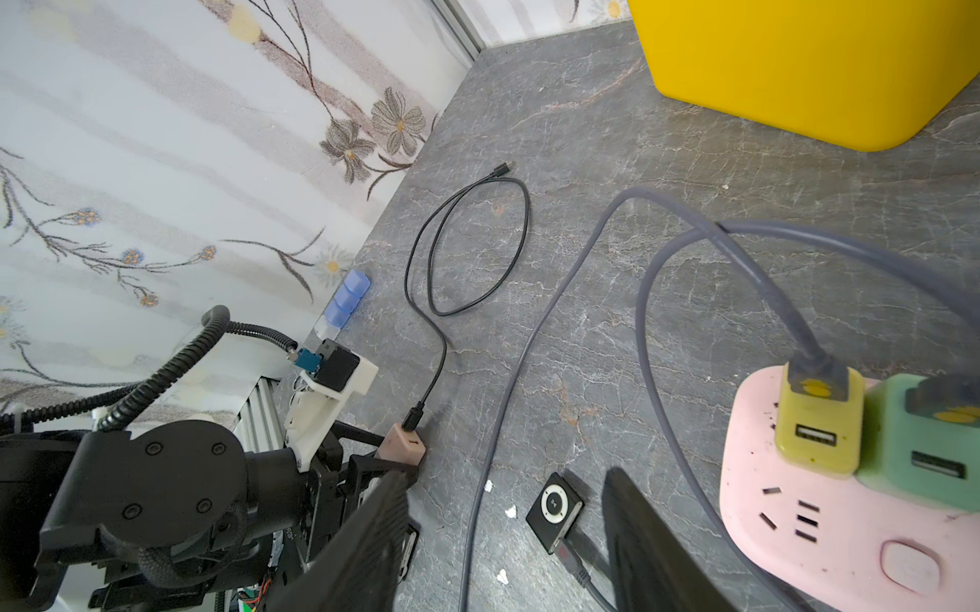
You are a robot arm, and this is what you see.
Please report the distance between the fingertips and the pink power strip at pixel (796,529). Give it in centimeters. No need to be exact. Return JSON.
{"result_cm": 16}
